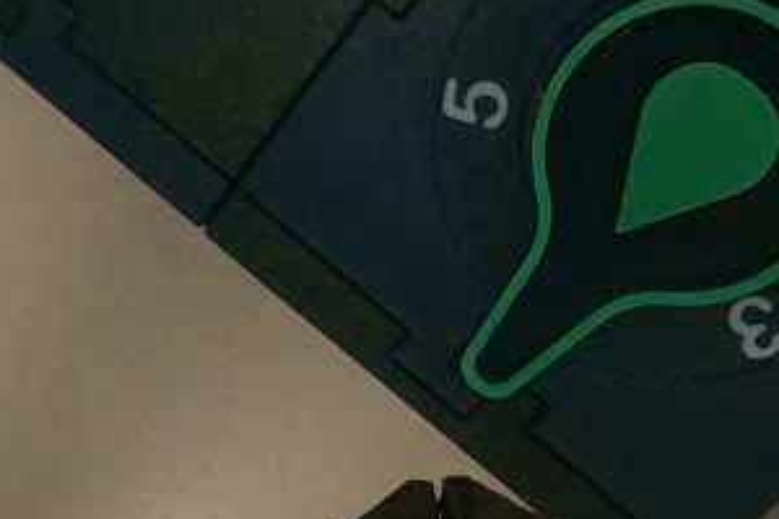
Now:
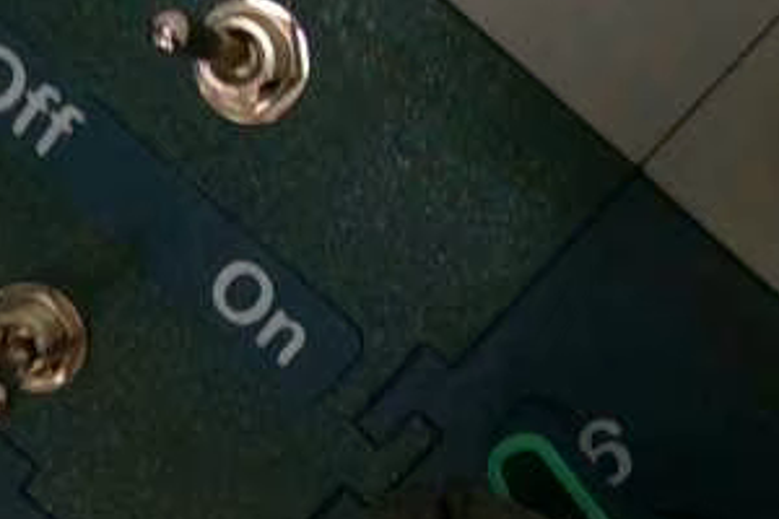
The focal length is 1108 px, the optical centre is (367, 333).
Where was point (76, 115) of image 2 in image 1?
out of view
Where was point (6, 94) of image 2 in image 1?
out of view
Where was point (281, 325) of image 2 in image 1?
out of view
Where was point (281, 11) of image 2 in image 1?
out of view
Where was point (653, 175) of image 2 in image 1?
out of view
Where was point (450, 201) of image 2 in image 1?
out of view
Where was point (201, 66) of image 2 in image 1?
out of view
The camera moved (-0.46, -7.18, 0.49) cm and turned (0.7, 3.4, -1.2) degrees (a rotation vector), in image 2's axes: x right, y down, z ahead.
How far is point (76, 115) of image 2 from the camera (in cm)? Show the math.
In image 1: out of view, so can't triangulate
Depth by eye ≈ 15.7 cm
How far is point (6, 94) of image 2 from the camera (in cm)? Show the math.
In image 1: out of view, so can't triangulate
Depth by eye ≈ 15.8 cm
